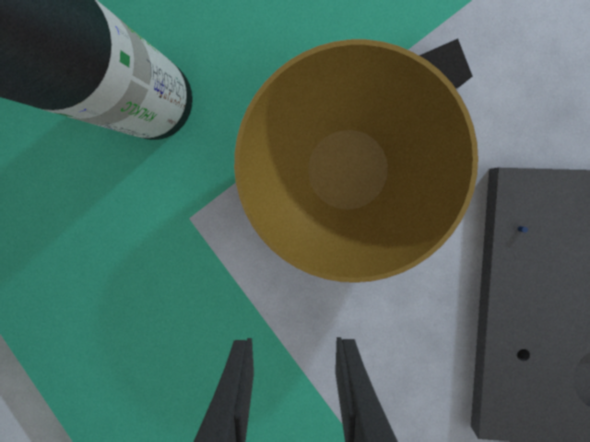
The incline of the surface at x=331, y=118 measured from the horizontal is 48°.
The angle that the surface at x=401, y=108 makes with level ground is 55°.
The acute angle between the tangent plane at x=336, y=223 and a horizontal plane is 49°.
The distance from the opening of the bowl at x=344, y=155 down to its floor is 71 millimetres.
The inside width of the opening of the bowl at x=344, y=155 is 144 millimetres.
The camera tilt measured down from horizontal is 83°.
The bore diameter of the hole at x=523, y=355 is 10 millimetres.
